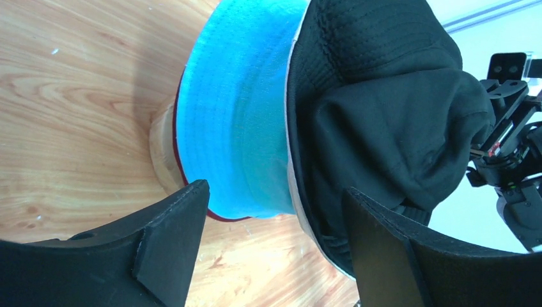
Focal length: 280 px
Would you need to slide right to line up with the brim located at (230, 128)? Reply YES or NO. NO.
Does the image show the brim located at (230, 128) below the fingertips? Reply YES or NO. NO.
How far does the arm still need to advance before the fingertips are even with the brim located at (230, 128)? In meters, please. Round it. 0.06m.
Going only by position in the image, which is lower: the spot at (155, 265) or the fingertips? The spot at (155, 265).
